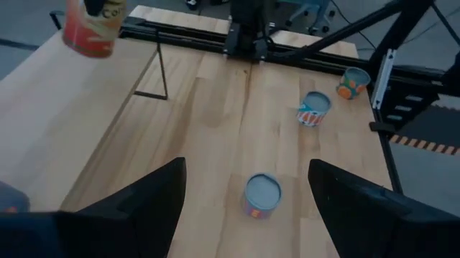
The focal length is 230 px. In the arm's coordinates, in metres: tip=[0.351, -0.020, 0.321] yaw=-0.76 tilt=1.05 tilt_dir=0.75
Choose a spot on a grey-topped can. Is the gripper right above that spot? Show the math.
Grey-topped can: at (262, 195)
Going straight down, the gripper lands: below the picture
Gap right in the picture ≈ 0.069 m
Gap up in the picture ≈ 0.115 m
Picture right, in the arm's axes = (cos(yaw), sin(yaw)) = (cos(-0.76), sin(-0.76)) = (0.725, -0.689)
Picture up, in the arm's axes = (-sin(yaw), cos(yaw)) = (0.689, 0.725)
Move = gap right · picture right + gap up · picture up = 0.069 · (0.725, -0.689) + 0.115 · (0.689, 0.725) = (0.129, 0.036) m
Goal = tip + move = (0.351, -0.020) + (0.129, 0.036) = (0.480, 0.016) m
Distance to move = √(0.129² + 0.036²) = 0.134 m
Lined up (within 0.02 m)? 0.134 ≥ 0.02, so no
